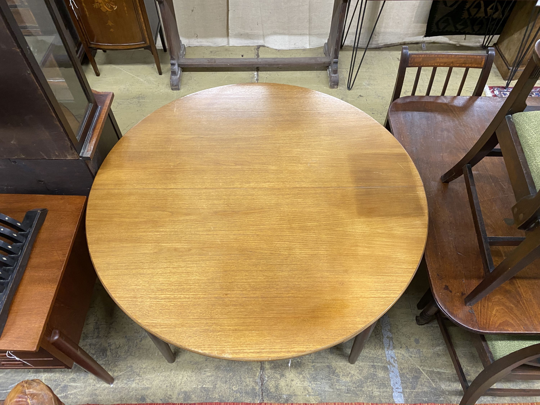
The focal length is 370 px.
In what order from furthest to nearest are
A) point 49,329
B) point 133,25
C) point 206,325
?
point 133,25
point 49,329
point 206,325

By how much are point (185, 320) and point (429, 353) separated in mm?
1268

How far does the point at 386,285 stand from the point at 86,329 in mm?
1485

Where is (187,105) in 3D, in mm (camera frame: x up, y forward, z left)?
(449, 1695, 380)

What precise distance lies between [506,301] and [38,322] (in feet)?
5.41

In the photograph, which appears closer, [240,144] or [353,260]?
[353,260]

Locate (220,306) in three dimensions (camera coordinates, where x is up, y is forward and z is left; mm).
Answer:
(-316, 1110, 151)

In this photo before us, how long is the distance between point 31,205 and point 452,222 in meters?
1.78

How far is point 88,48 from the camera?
2.87 meters

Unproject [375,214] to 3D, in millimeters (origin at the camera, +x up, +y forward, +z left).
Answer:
(-43, 1317, -379)

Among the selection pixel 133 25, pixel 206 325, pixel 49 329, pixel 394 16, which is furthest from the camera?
pixel 394 16

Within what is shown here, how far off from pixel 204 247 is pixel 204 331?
28cm

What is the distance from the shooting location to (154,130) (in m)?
1.59

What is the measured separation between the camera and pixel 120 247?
4.03 feet

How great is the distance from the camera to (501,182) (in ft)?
5.49

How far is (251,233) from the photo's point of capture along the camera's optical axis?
4.17 feet

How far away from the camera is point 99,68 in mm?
3160

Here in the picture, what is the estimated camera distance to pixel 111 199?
136 cm

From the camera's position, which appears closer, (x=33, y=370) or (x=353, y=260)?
(x=353, y=260)

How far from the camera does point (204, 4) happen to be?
315 cm

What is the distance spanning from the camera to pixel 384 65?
324 centimetres

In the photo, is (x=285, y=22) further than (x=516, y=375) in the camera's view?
Yes

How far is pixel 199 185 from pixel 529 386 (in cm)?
171
